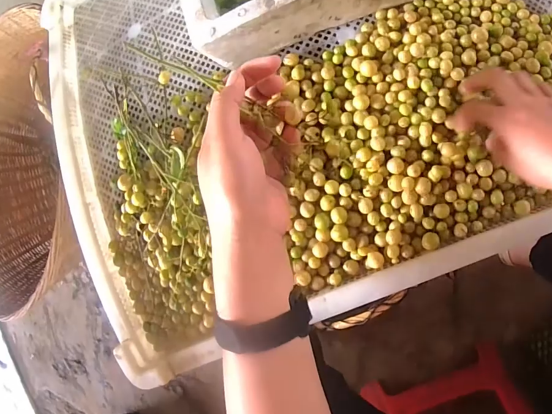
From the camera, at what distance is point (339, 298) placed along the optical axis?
379 mm

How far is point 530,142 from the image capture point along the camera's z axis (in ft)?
0.845

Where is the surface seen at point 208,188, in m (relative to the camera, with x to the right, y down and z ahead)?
(-0.046, -0.013, 0.249)

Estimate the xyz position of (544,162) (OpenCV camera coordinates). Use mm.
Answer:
(214, -43, 251)

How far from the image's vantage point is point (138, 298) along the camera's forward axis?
1.567 ft

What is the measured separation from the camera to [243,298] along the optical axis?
248 millimetres

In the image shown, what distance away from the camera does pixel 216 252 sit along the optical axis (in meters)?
0.255

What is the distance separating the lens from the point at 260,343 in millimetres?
259

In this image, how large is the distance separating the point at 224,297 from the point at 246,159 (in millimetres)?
93

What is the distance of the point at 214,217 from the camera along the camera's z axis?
0.251m

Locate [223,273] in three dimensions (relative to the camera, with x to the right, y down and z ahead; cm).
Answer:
(-3.7, 4.3, 25.3)

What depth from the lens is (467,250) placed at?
1.154ft

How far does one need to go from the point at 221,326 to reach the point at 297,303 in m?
0.060

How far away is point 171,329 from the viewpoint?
460 millimetres
